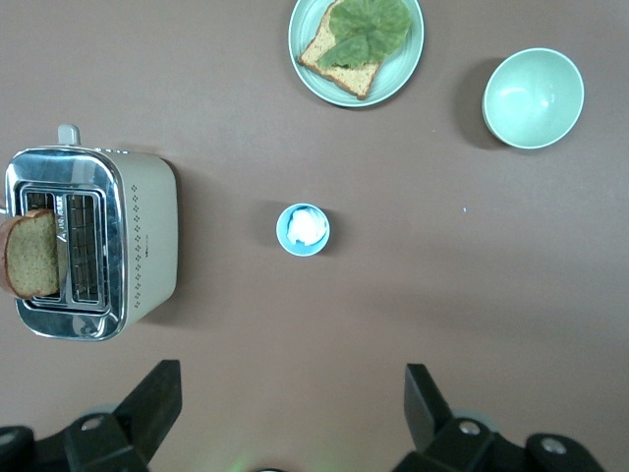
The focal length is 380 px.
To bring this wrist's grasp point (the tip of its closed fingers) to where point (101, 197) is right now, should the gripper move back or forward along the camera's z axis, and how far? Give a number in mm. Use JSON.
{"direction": "forward", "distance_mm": 298}

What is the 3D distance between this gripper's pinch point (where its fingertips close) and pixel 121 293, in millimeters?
406

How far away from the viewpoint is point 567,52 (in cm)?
55.9

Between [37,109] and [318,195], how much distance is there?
486mm

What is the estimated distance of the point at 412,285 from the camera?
63.1cm

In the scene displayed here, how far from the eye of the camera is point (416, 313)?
638mm

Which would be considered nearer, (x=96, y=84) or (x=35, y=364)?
(x=96, y=84)

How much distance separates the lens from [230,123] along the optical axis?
0.61 metres

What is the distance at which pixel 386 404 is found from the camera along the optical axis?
66.8 cm

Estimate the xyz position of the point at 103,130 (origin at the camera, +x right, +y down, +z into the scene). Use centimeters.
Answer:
(-35.2, -18.1, 62.3)

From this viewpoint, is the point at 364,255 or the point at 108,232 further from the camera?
the point at 364,255

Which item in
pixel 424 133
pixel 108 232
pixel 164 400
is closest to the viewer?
pixel 164 400

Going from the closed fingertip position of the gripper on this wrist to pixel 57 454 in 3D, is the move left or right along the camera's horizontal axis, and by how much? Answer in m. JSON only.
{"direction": "left", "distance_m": 0.059}

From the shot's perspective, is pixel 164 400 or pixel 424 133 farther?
pixel 424 133

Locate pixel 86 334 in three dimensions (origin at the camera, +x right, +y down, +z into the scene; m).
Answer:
(-0.310, 0.127, 0.507)

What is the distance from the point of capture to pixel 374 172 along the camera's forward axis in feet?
1.99

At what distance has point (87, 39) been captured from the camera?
1.972ft

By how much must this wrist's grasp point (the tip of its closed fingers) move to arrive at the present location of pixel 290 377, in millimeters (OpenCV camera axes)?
(-38, 179, 507)

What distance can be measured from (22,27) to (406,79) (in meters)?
0.61

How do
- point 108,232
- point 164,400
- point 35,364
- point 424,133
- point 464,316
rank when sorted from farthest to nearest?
point 35,364 > point 464,316 > point 424,133 > point 108,232 > point 164,400

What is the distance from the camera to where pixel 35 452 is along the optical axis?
10.2cm

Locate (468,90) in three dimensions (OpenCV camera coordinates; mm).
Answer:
(229, -227, 576)

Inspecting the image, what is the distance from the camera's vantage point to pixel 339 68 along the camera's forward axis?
0.56 m

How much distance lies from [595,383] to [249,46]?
2.594 feet

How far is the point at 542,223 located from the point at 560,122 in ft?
0.51

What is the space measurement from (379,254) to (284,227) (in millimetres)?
162

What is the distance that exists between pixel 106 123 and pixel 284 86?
0.30 meters
